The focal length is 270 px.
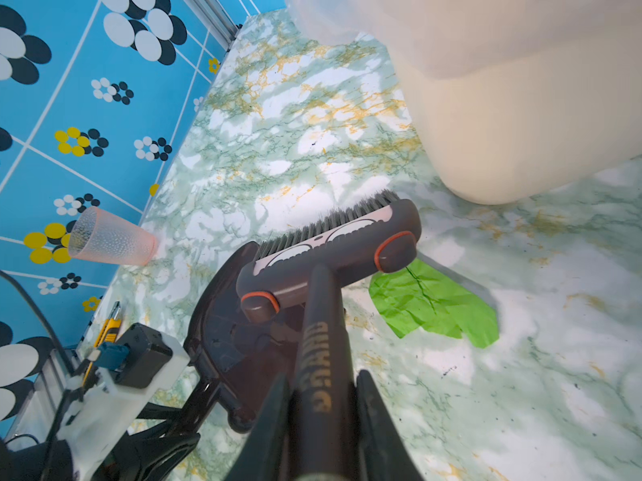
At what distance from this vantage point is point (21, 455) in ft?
0.585

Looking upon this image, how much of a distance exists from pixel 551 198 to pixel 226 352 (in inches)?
13.15

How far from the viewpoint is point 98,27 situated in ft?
1.473

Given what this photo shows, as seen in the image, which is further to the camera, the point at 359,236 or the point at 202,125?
the point at 202,125

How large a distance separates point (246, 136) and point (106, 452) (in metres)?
0.390

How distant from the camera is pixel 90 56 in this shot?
0.453 metres

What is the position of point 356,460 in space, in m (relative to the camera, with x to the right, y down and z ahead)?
(0.008, 0.047, 0.063)

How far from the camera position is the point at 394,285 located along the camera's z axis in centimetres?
25.2

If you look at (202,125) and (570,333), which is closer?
(570,333)

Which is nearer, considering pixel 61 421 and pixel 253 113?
pixel 61 421

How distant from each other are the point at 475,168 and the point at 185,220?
16.78 inches

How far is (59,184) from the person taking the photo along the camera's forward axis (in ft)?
1.540

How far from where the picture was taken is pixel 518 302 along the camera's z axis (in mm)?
214

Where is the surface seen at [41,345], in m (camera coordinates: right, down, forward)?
(-0.537, 0.189, 0.517)

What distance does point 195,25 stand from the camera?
563 millimetres

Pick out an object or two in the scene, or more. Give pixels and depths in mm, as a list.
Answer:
- brush [331,253]: 158 mm
- green wad [437,303]: 233 mm

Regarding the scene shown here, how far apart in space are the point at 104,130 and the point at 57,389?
0.448 metres

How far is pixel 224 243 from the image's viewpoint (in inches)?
15.33
